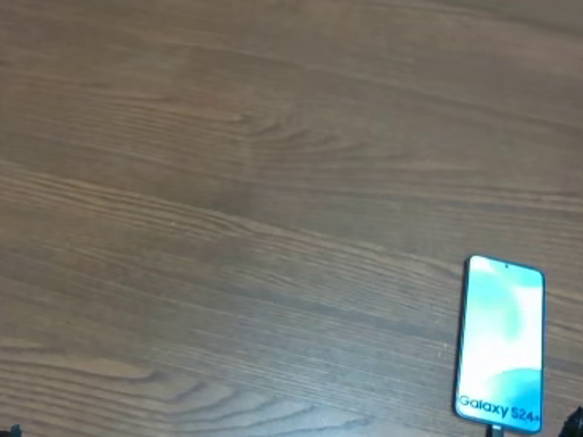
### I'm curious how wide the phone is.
7.6 centimetres

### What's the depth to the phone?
46.1 centimetres

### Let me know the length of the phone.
15.4 centimetres

